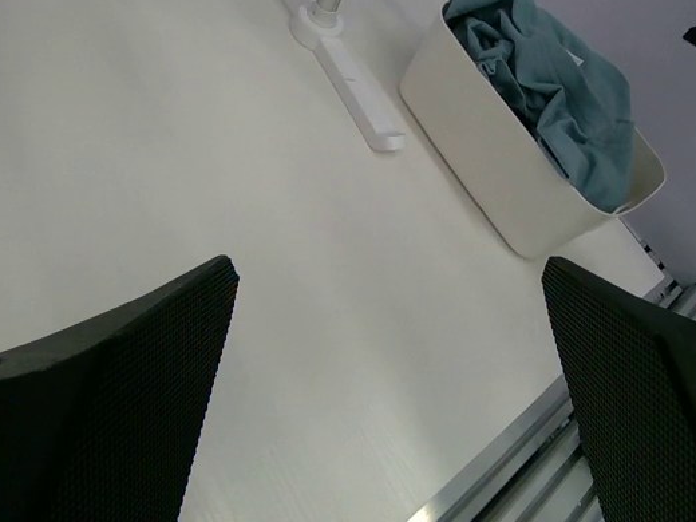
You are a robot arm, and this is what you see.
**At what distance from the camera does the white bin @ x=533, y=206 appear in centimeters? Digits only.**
50.9

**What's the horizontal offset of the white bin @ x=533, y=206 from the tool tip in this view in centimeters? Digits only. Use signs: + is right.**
+13.3

